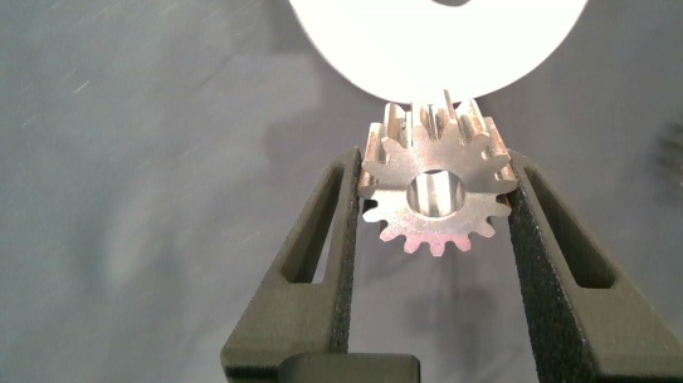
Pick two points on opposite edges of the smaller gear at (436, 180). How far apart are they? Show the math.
Real size: about 4.0 cm
Opposite edges: (426, 105), (445, 245)
Size in pixels = sqrt((445 - 426)^2 + (245 - 105)^2) = 141 px
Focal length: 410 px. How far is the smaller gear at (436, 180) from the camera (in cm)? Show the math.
Depth = focal length * real size / size in pixels = 410 * 4.0 / 141 = 11.6 cm
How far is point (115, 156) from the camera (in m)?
0.203
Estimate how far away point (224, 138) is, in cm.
20.7
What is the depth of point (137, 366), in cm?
25.3
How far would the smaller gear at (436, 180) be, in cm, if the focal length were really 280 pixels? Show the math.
Depth = focal length * real size / size in pixels = 280 * 4.0 / 141 = 7.9 cm
